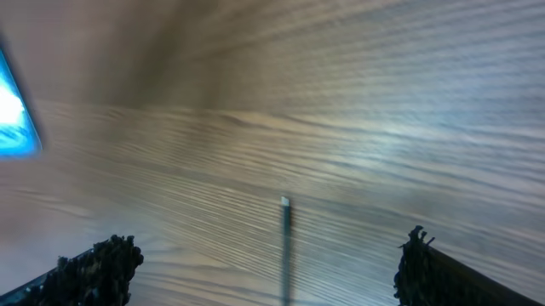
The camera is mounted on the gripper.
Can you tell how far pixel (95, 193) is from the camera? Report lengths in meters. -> 0.419 m
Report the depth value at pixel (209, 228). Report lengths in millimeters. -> 311 mm
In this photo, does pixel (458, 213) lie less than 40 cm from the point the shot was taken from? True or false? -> True
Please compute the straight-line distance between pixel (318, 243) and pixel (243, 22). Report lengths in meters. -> 0.237 m
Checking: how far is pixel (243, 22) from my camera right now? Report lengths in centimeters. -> 29.4 cm
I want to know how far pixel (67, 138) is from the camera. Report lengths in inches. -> 18.2 in
